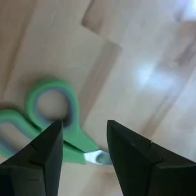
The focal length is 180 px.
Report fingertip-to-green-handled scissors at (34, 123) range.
Straight-line range from the fingertips to the green-handled scissors at (34, 123): 5.2 centimetres.

